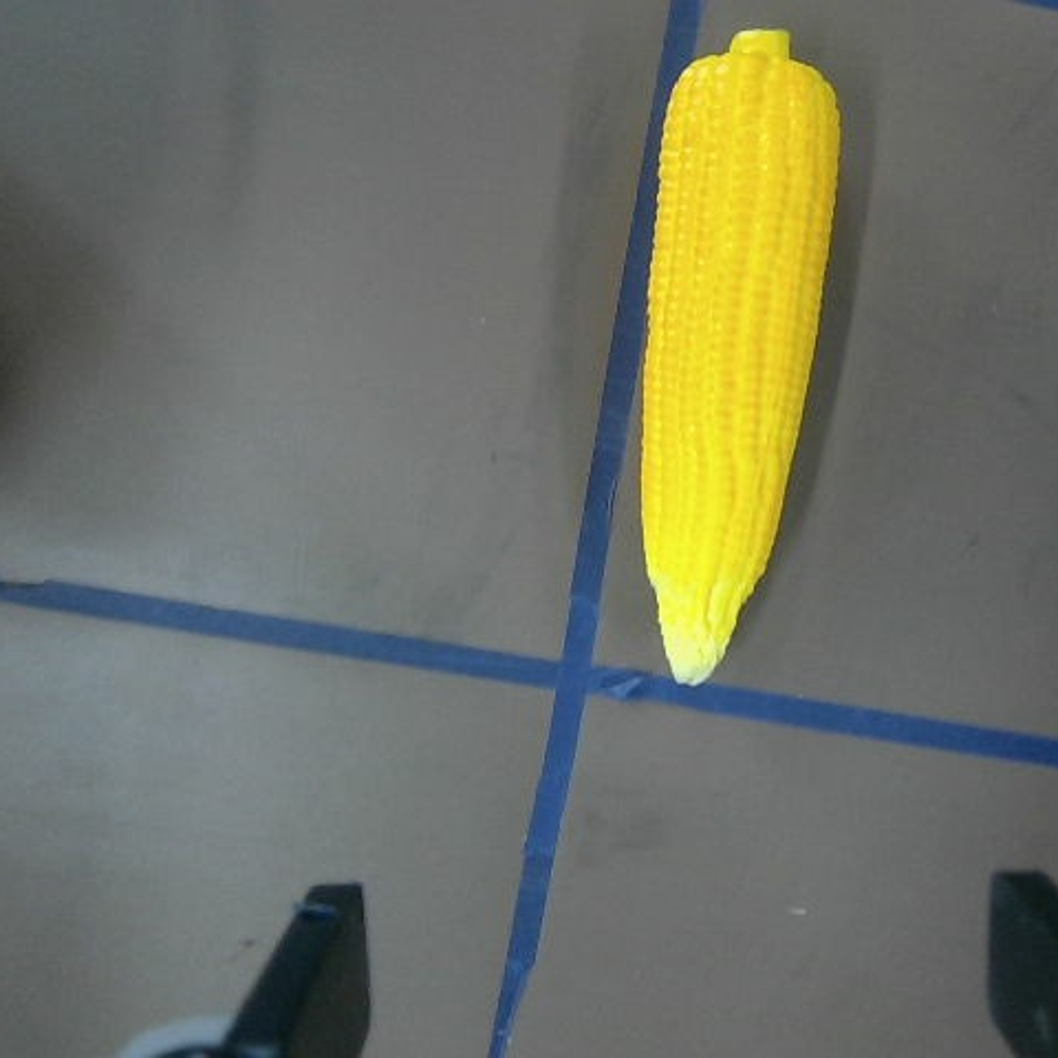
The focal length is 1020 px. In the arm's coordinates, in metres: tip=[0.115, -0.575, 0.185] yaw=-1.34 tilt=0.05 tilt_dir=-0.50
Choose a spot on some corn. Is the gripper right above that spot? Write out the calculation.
Corn: pixel (750, 155)
Going straight down, the gripper lands at: (619, 671)
Offset right in the image ≈ 0.036 m
Offset up in the image ≈ 0.151 m
Image right, in the arm's axes = (cos(yaw), sin(yaw)) = (cos(-1.34), sin(-1.34)) = (0.229, -0.973)
Image up, in the arm's axes = (-sin(yaw), cos(yaw)) = (0.973, 0.229)
Move = offset right * image right + offset up * image up = 0.036 * (0.229, -0.973) + 0.151 * (0.973, 0.229) = (0.155, 0.000) m
Goal = tip + move = (0.115, -0.575) + (0.155, 0.000) = (0.270, -0.575) m
Distance to move = sqrt(0.155^2 + 0.000^2) = 0.155 m
Lined up (within 0.02 m)? 0.155 >= 0.02, so no
